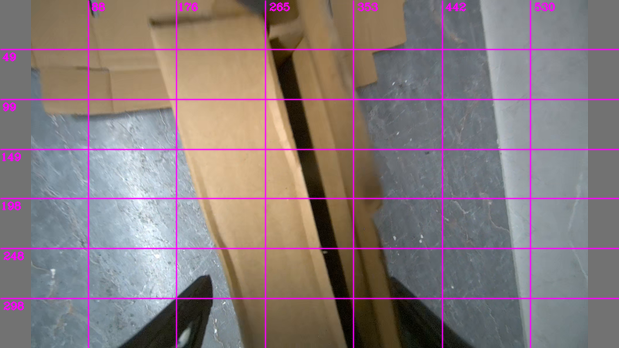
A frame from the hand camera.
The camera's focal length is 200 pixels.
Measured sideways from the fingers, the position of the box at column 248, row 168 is 2.1 cm left.
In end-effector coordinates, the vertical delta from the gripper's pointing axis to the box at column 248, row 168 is 5.0 cm up.
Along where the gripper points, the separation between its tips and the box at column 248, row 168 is 1.8 cm.
